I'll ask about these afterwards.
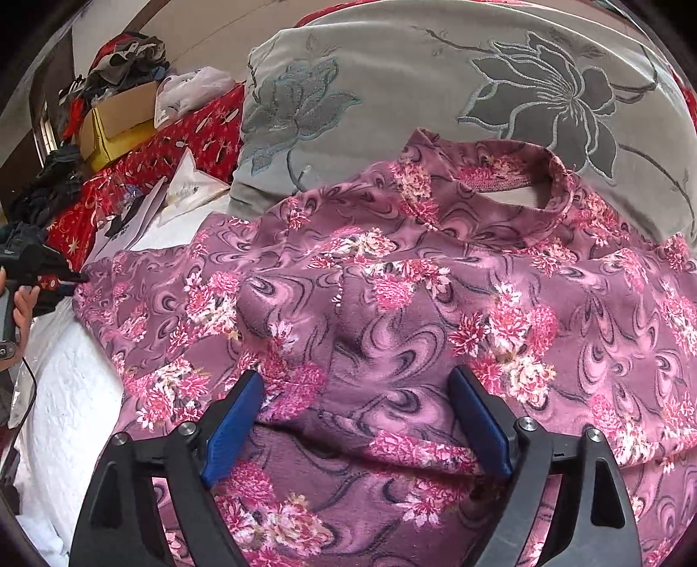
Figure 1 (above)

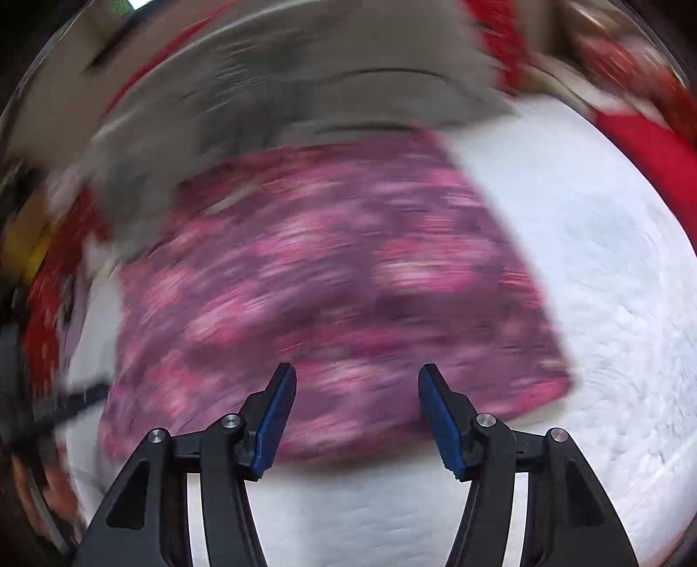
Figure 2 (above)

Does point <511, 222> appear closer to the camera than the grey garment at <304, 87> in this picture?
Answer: Yes
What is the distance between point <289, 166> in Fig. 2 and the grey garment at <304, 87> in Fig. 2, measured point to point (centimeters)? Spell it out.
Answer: Nine centimetres
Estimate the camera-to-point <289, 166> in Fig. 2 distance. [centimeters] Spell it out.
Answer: Twenty-six centimetres
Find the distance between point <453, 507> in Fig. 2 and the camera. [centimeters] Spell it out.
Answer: Twelve centimetres
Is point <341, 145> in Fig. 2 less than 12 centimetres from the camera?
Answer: No
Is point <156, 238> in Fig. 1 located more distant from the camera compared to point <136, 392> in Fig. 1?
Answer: Yes
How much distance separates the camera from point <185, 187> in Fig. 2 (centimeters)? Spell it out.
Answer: Twenty-seven centimetres
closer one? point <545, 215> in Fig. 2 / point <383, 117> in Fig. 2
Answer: Point <545, 215> in Fig. 2
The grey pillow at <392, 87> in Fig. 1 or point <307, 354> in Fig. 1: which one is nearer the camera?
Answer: Point <307, 354> in Fig. 1
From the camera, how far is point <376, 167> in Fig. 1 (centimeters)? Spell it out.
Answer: Nineteen centimetres
